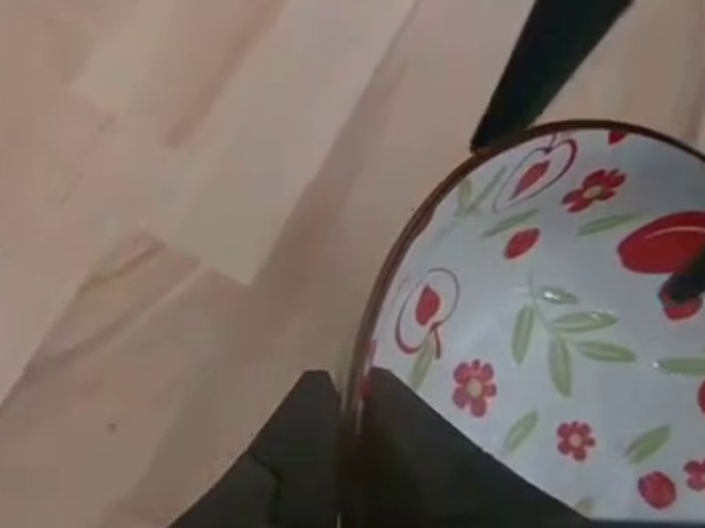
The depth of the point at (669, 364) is 164 millimetres.
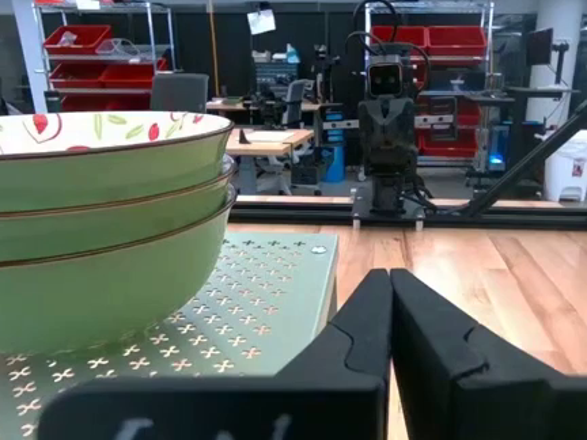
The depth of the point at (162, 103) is 3305 millimetres.
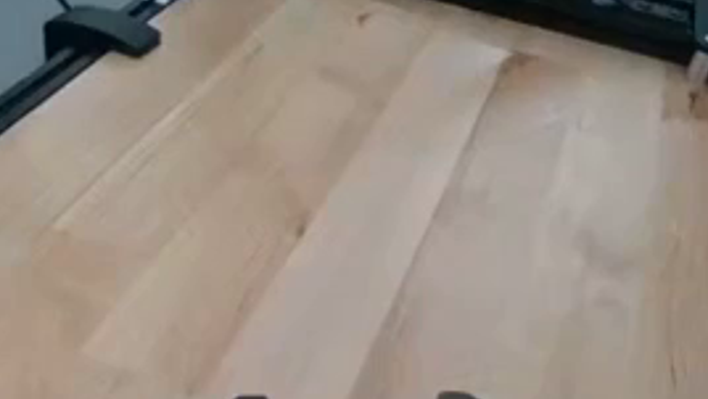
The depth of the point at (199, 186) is 377 millimetres.
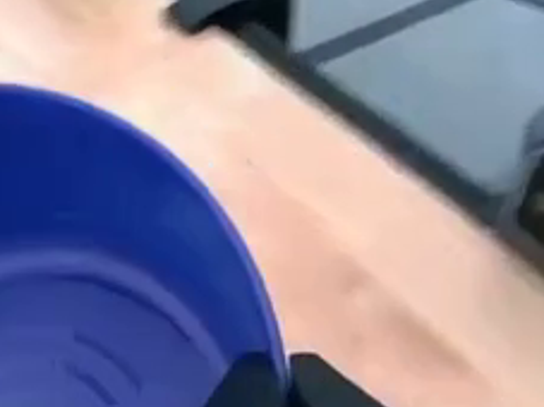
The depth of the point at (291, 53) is 436 millimetres.
